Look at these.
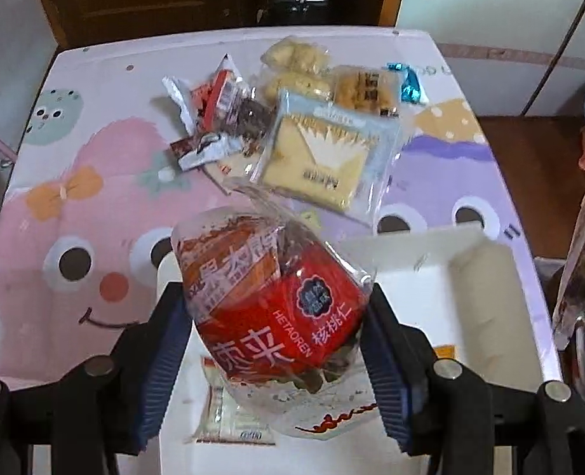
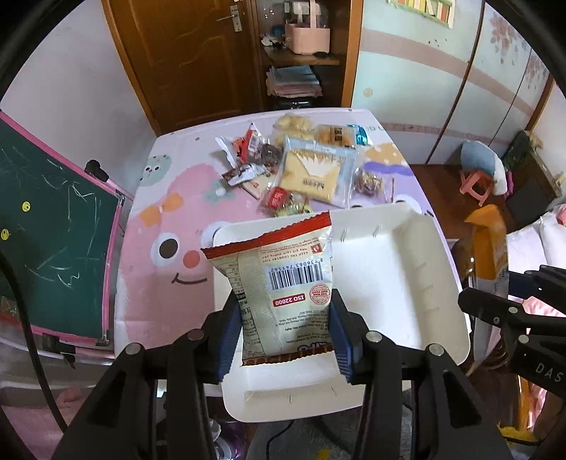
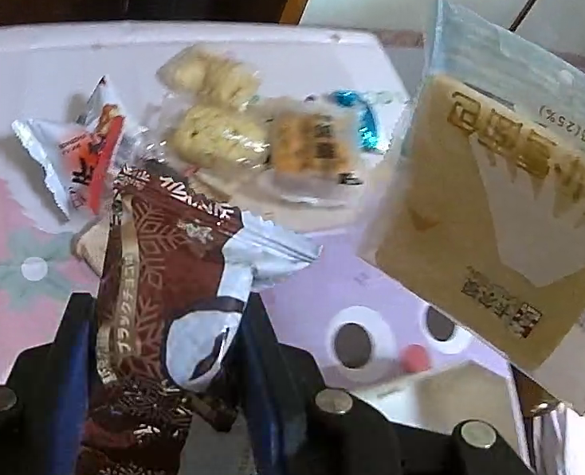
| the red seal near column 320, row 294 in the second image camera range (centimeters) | 10.6 |
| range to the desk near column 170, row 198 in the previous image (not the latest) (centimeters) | 42.4 |
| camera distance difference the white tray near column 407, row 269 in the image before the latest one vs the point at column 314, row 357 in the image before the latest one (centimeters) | 4.6 |
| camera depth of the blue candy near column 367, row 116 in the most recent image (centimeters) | 51.2 |
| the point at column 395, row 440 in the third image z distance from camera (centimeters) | 7.8 |
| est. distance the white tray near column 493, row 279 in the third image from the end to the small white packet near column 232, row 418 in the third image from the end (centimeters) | 28.2 |
